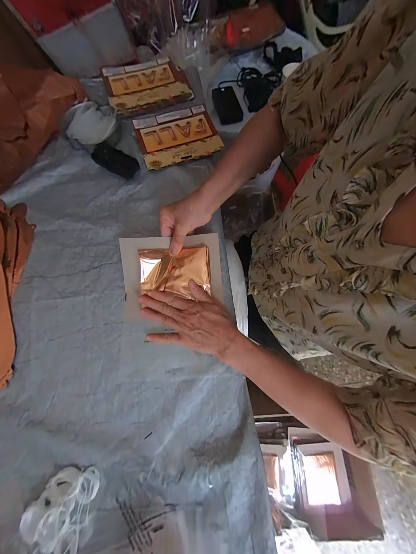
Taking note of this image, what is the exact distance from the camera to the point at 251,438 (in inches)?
12.22

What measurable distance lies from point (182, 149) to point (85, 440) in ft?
2.020

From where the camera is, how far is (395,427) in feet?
0.688

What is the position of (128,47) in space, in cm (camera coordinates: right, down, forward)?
(-37.8, -109.5, 89.2)

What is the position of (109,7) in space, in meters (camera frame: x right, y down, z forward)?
(-0.380, -1.038, 0.719)

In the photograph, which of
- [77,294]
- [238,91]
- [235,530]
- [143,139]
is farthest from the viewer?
[238,91]

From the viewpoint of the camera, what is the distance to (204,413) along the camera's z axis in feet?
1.079

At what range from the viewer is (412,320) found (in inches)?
6.91

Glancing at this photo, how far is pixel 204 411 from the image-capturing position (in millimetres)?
329

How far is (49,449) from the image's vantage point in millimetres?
311

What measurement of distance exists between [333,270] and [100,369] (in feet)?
1.327

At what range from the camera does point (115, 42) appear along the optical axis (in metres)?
0.840

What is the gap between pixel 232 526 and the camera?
28.0 centimetres

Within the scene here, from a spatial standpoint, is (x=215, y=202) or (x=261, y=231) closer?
(x=215, y=202)

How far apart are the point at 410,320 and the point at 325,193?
16.0cm

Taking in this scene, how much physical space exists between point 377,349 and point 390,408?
0.241 feet

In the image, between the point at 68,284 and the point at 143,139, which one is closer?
the point at 68,284

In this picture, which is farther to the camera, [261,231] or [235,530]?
[261,231]

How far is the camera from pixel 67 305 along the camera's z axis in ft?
1.229

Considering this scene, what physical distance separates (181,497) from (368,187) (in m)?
0.481

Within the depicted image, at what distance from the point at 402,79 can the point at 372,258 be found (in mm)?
161

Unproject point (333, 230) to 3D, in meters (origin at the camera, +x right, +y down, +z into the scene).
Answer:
(0.153, -0.058, 0.234)

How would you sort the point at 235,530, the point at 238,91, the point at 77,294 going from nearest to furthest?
the point at 235,530 < the point at 77,294 < the point at 238,91
